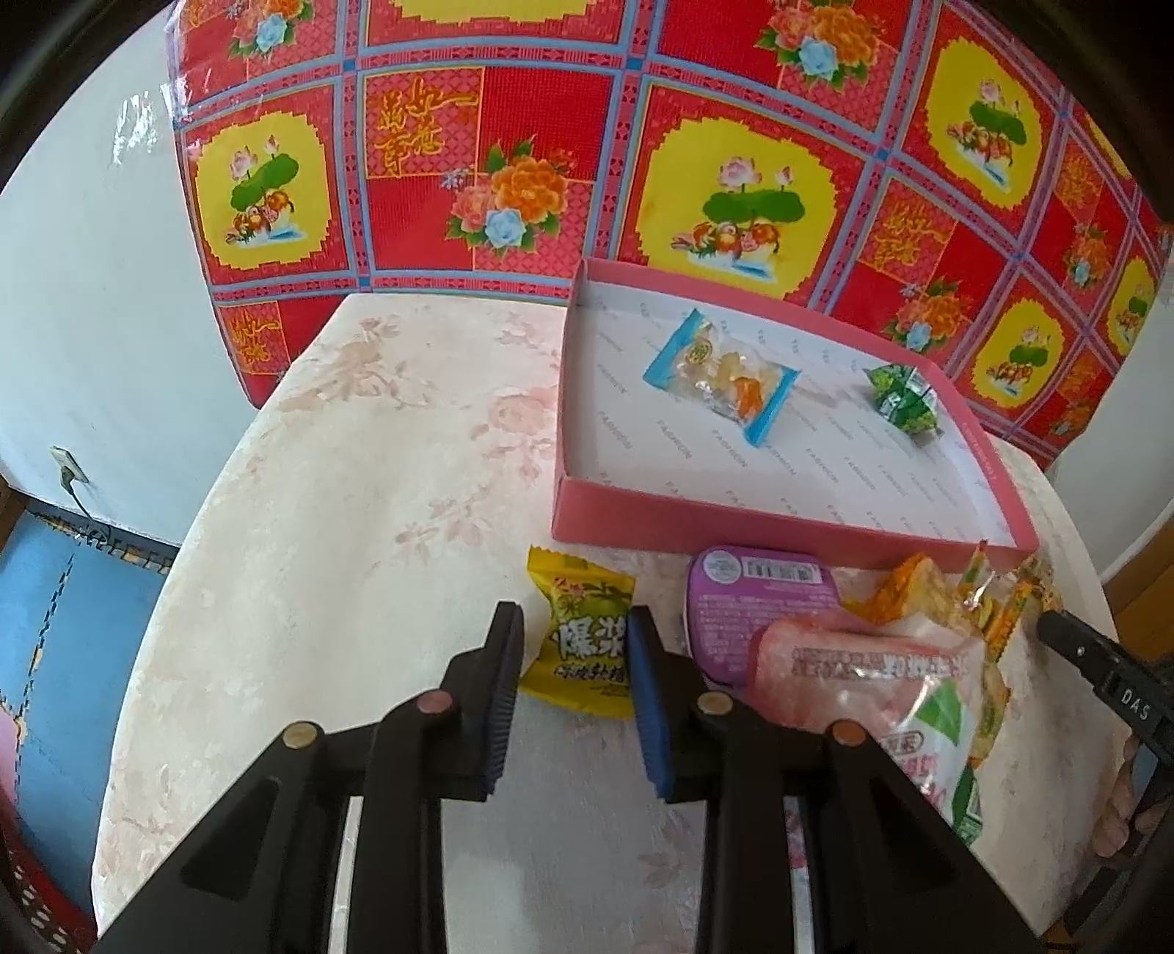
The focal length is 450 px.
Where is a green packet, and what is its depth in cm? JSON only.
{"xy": [907, 401], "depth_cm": 21.5}
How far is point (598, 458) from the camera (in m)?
0.177
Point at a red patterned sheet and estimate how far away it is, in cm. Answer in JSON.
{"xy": [514, 147], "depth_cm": 18.0}
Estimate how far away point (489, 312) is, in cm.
23.7
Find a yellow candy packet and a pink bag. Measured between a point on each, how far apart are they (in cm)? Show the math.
Yellow candy packet: pixel (584, 635), depth ≈ 11.5 cm
Pink bag: pixel (881, 668), depth ≈ 8.5 cm
Gap across the image ≈ 7.3 cm
Depth gap = 11.5 - 8.5 = 3.0 cm
Distance = sqrt(gap across the image^2 + depth gap^2) = sqrt(7.3^2 + 3.0^2) = 7.9 cm
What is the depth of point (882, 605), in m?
0.118
